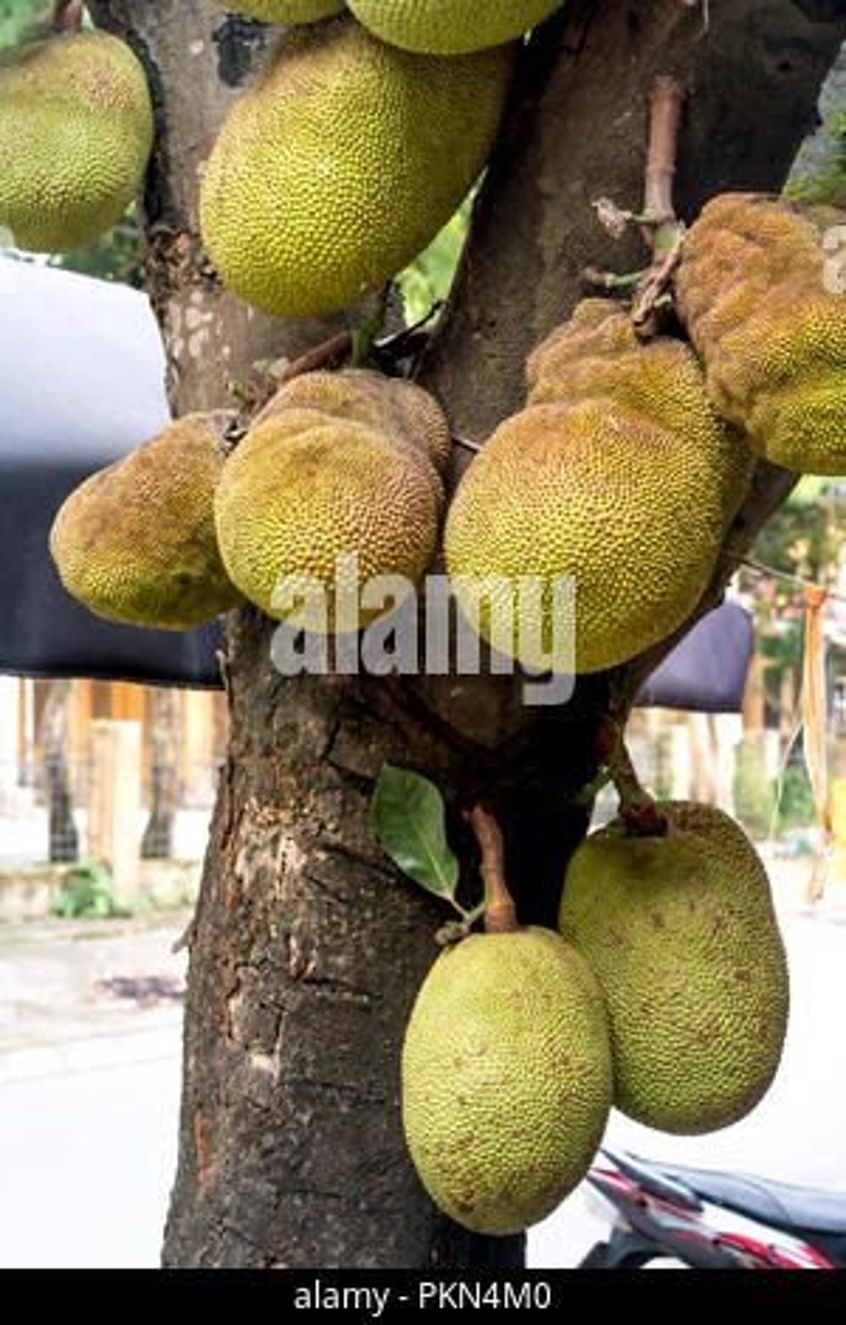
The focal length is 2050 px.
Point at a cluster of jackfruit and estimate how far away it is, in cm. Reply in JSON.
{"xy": [596, 1021], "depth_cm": 174.0}
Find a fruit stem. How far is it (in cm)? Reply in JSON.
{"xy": [661, 195], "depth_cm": 164.4}
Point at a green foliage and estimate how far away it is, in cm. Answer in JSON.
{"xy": [418, 835], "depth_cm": 185.0}
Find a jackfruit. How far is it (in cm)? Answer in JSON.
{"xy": [596, 500], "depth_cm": 150.8}
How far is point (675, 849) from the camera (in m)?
1.878
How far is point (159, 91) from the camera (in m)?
2.146
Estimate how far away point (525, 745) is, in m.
1.896
